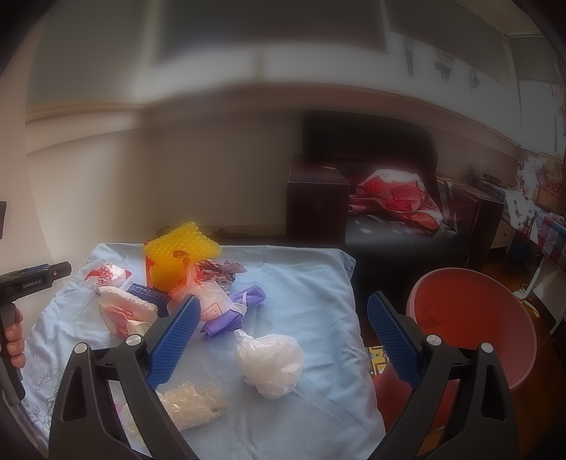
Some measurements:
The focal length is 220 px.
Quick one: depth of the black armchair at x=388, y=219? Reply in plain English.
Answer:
The black armchair at x=388, y=219 appears at a camera distance of 801 mm.
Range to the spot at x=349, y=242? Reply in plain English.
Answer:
The camera sees the spot at x=349, y=242 at a depth of 676 mm.
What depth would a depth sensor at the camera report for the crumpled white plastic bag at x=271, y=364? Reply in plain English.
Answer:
From the viewpoint of this photo, the crumpled white plastic bag at x=271, y=364 is 156 mm away.
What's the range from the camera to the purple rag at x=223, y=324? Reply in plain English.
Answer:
The scene depth at the purple rag at x=223, y=324 is 222 mm.
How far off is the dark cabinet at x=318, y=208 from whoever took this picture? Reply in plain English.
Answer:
In this image, the depth of the dark cabinet at x=318, y=208 is roughly 620 mm.
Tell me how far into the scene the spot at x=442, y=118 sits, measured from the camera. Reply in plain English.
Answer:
The camera sees the spot at x=442, y=118 at a depth of 1022 mm.
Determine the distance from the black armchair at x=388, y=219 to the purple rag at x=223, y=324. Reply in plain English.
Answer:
Measured in 3D, the distance from the black armchair at x=388, y=219 to the purple rag at x=223, y=324 is 772 mm.
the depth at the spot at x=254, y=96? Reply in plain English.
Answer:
From the viewpoint of this photo, the spot at x=254, y=96 is 1039 mm away.
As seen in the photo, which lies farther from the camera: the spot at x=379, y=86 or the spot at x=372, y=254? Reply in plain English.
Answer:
Between the spot at x=379, y=86 and the spot at x=372, y=254, the more distant from the lens is the spot at x=379, y=86.
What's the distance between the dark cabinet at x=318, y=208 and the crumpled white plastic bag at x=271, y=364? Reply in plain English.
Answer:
The direct distance between the dark cabinet at x=318, y=208 and the crumpled white plastic bag at x=271, y=364 works out to 509 mm.
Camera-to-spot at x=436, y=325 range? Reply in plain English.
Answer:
Relative to the camera, the spot at x=436, y=325 sits at a depth of 295 mm.
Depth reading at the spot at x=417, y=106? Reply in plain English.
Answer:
Along the camera's viewing axis, the spot at x=417, y=106 is 1004 mm out.
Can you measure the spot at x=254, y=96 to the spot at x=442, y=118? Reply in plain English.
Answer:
Measured in 3D, the distance from the spot at x=254, y=96 to the spot at x=442, y=118 is 1227 mm.
